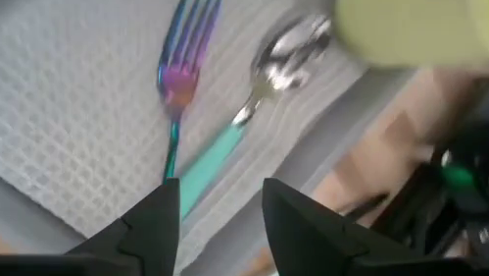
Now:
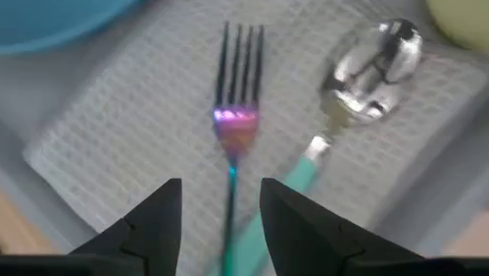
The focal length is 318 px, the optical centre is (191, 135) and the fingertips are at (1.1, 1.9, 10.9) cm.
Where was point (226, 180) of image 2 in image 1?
[165, 138]
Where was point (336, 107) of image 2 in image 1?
[265, 79]
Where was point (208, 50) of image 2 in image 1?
out of view
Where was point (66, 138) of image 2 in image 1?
out of view
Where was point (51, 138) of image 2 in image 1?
out of view
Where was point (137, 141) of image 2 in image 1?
[72, 88]
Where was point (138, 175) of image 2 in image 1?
[72, 127]
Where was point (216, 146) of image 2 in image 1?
[158, 103]
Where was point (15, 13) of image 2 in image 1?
out of view
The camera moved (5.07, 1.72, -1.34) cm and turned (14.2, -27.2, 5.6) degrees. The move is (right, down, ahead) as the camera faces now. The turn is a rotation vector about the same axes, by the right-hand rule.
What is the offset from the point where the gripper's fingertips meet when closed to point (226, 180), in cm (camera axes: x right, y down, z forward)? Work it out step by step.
Same point in image 1: (165, 138)
Lens distortion: small
With the camera's turn undone = (165, 138) rotated by (-14.2, 27.2, -5.6) degrees = (330, 218)
Parallax in x = 330 - 226 = 104 px
Pixels from centre = 330 - 191 = 139 px
Depth = (focal length * move right - pixels from centre * move ahead) / parallax = (318 * 5.07 - 139 * (-1.34)) / 104 = (1612.26 - (-186.26)) / 104 = 1798.52 / 104 = 17.3 cm
Right of the camera = (x - centre x) * depth / focal length = (226 - 191) * 17.3 / 318 = 1.9 cm
Down from the camera = (y - centre y) * depth / focal length = (180 - 135) * 17.3 / 318 = 2.4 cm
Offset = (right, down, depth) - fingertips = (1.9, 2.4, 17.3) - (1.1, 1.9, 10.9) = (0.8, 0.5, 6.4) cm
Is that point where the fingertips would close? no
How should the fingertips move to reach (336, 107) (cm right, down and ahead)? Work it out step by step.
Same point in image 1: (265, 79)
Lens distortion: small
With the camera's turn undone = (265, 79) rotated by (-14.2, 27.2, -5.6) degrees = (454, 138)
Parallax in x = 454 - 336 = 118 px
Pixels from centre = 454 - 191 = 263 px
Depth = (focal length * move right - pixels from centre * move ahead) / parallax = (318 * 5.07 - 263 * (-1.34)) / 118 = (1612.26 - (-352.42)) / 118 = 1964.68 / 118 = 16.6 cm
Right of the camera = (x - centre x) * depth / focal length = (336 - 191) * 16.6 / 318 = 7.6 cm
Down from the camera = (y - centre y) * depth / focal length = (107 - 135) * 16.6 / 318 = -1.5 cm
Offset = (right, down, depth) - fingertips = (7.6, -1.5, 16.6) - (1.1, 1.9, 10.9) = (6.5, -3.4, 5.7) cm
Is that point where the fingertips would close? no
